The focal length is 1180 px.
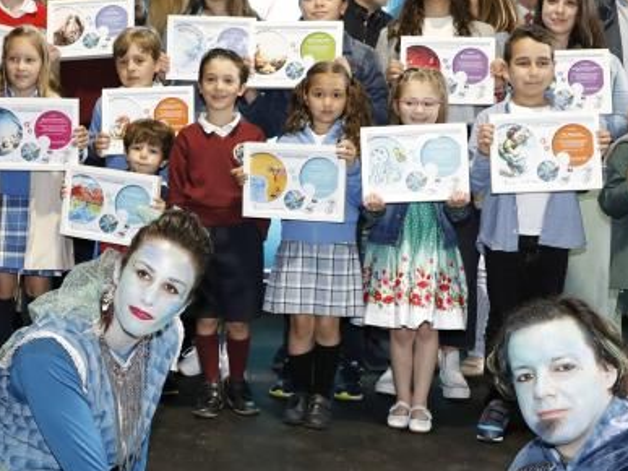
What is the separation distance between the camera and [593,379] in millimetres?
2029

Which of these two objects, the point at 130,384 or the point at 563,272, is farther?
the point at 563,272

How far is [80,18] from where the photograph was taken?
4430 millimetres

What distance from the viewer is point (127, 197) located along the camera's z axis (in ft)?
12.9

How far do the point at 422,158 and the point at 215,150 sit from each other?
0.71m

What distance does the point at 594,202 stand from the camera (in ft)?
13.4

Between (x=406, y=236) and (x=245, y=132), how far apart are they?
66 centimetres

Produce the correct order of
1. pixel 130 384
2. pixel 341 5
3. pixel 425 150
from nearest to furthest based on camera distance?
1. pixel 130 384
2. pixel 425 150
3. pixel 341 5

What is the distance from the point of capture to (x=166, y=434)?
3.76 m

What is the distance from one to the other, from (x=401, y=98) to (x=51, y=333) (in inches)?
76.9

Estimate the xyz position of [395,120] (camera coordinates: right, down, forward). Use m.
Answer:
(0.29, -0.41, 4.33)

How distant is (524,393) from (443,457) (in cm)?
167

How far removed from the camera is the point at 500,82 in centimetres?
424

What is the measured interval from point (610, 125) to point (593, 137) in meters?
0.32

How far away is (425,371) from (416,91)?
929 millimetres

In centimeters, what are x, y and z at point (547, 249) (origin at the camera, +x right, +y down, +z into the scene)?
(77, 5, 403)

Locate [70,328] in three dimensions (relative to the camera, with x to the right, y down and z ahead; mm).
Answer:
(-493, 189, 2366)

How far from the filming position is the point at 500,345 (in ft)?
7.02

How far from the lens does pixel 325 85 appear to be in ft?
12.9

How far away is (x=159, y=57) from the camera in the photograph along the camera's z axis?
14.2ft

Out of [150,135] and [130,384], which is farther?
[150,135]

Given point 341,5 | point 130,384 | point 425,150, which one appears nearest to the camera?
point 130,384

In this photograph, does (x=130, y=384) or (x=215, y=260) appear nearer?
(x=130, y=384)
